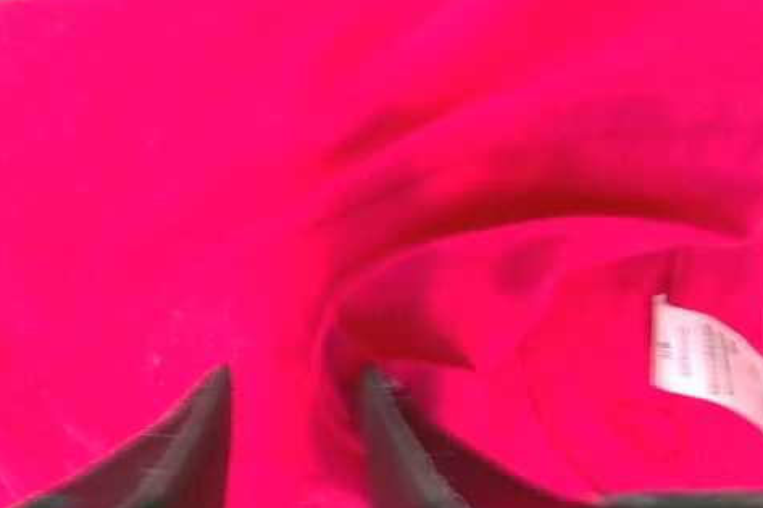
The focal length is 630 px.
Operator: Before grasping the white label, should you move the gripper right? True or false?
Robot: True
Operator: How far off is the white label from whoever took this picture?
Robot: 15.0cm
